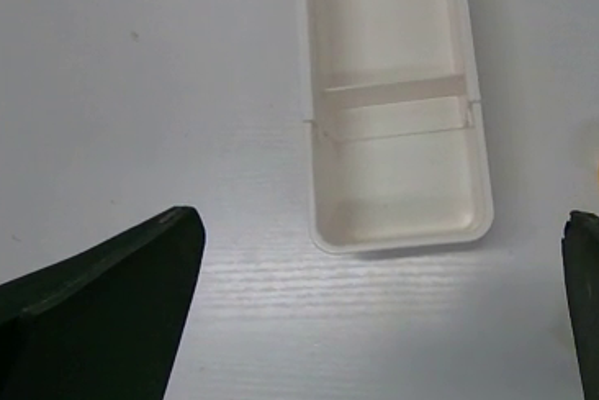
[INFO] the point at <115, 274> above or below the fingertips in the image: below
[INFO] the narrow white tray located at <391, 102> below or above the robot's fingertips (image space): above
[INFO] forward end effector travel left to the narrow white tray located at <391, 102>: 20.6 cm
